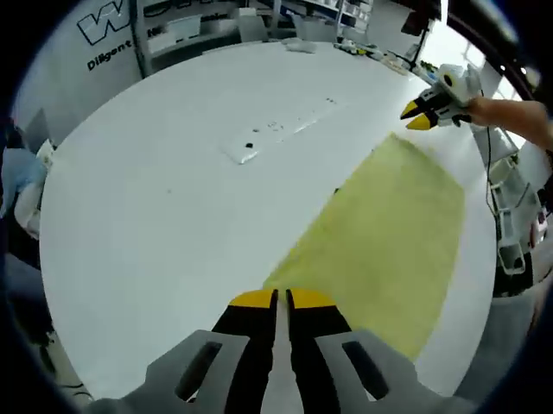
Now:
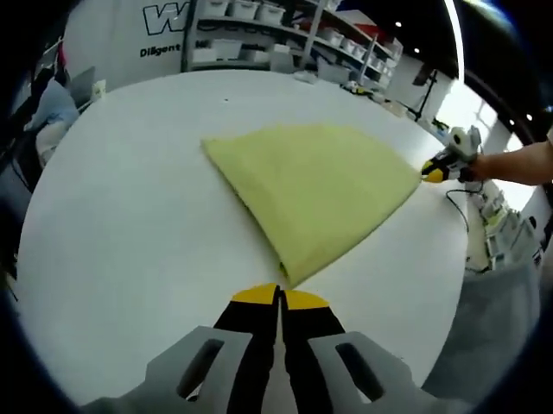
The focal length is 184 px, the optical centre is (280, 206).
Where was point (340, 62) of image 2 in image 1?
[311, 13]
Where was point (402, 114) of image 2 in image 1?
[402, 69]
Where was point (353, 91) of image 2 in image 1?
[353, 52]
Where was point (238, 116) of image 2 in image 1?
[294, 194]
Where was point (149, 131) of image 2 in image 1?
[168, 291]
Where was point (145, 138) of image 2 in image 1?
[176, 314]
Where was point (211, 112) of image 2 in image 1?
[241, 197]
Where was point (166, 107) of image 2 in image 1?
[148, 192]
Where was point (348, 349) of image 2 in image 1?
on the gripper
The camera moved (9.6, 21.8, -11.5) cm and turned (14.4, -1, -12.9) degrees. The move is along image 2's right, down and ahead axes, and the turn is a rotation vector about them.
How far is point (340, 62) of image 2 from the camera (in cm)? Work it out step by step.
Match in image 1: (311, 13)
Lens distortion: too large to triangulate
Estimated depth ≈ 281.0 cm
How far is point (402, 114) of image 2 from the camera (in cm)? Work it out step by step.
Match in image 1: (402, 69)
Lens distortion: too large to triangulate
Estimated depth ≈ 111.4 cm
